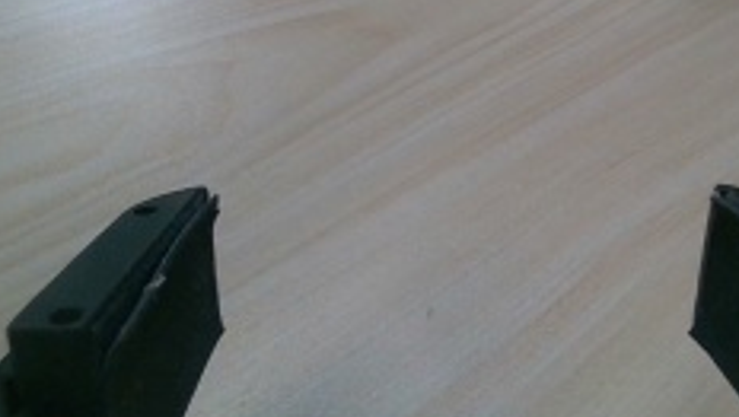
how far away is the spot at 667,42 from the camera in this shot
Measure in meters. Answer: It's roughly 0.238 meters from the lens.
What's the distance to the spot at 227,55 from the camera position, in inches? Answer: Around 7.9 inches.
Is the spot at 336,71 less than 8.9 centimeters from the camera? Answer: No.
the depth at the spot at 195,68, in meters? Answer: Around 0.196 meters.
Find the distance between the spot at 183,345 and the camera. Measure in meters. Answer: It's roughly 0.086 meters from the lens.
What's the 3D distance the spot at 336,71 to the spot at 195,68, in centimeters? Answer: Somewhere around 4.0 centimeters.
